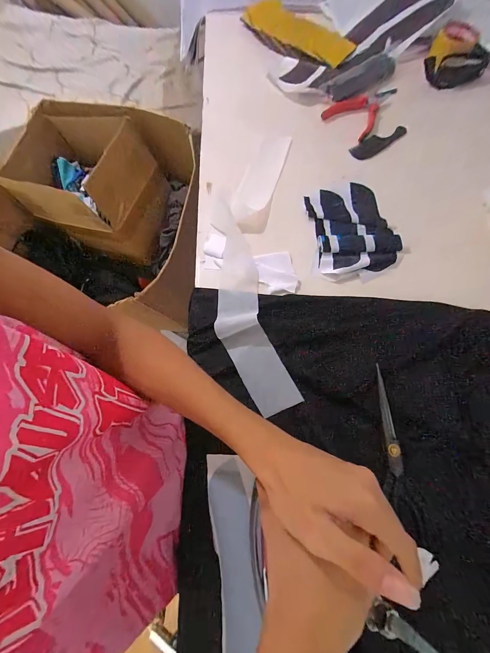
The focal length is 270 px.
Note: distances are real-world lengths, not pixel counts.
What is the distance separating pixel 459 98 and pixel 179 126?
2.410 ft

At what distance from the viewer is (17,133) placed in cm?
111.0

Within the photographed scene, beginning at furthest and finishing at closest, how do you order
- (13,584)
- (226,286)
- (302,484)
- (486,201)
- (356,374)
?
1. (486,201)
2. (226,286)
3. (356,374)
4. (302,484)
5. (13,584)

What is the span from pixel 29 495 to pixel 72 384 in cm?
7.3

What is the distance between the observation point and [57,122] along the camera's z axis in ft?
2.857

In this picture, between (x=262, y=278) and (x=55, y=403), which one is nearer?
(x=55, y=403)

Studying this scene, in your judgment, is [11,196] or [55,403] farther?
[11,196]

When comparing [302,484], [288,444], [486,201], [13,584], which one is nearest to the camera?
[13,584]

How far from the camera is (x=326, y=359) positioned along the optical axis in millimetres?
429

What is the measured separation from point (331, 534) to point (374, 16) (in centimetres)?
119.8

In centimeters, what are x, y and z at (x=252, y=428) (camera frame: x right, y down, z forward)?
(0.7, 9.5, 25.4)

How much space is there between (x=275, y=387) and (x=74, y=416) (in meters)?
0.286

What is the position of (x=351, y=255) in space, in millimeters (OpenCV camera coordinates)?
(191, -127, 489)

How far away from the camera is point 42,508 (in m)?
0.175

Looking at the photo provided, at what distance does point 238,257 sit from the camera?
0.482 metres

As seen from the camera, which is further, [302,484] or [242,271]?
[242,271]

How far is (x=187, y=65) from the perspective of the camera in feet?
3.310

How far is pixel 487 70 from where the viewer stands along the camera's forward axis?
665 millimetres

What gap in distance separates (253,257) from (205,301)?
11.3cm

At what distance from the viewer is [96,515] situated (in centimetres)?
21.9

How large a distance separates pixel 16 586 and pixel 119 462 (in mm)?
108

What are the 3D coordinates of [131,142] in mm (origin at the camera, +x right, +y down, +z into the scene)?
(-361, -589, 872)

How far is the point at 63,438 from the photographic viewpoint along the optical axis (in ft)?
0.615
